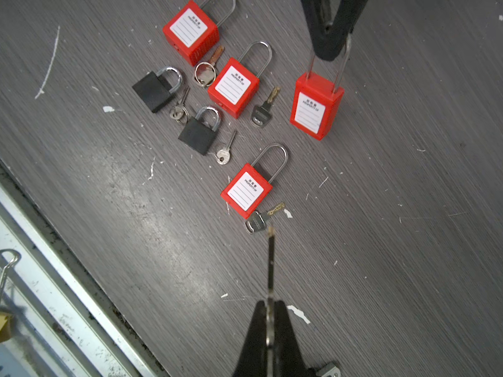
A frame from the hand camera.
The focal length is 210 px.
Distance from the key at (261, 115) to the red plastic padlock at (234, 88)? Use a full sentence.
Measured point to point, the red plastic padlock at (234, 88) and the key at (261, 115) are 4.1 centimeters apart.

Give your best guess for how wide the red plastic padlock at (234, 88) is. Use a full sentence.
From the image, the width of the red plastic padlock at (234, 88) is estimated at 4.1 centimeters.

Compute the depth of the key at (261, 115) in camera coordinates. Use a full sentence.
The distance from the camera to the key at (261, 115) is 25.1 centimeters.

